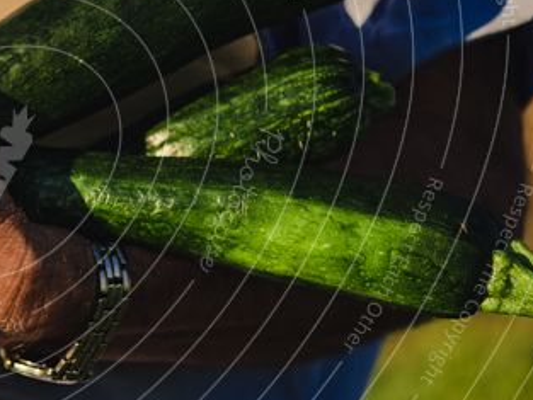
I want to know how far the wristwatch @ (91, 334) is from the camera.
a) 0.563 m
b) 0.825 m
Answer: b
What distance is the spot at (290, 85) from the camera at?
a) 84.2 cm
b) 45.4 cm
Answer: a
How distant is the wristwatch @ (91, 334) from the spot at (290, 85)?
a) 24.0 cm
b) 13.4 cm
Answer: b
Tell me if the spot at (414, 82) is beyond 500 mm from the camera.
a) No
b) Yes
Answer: b
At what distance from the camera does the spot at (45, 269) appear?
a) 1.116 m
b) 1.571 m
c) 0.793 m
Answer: c
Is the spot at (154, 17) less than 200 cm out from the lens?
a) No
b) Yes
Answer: b
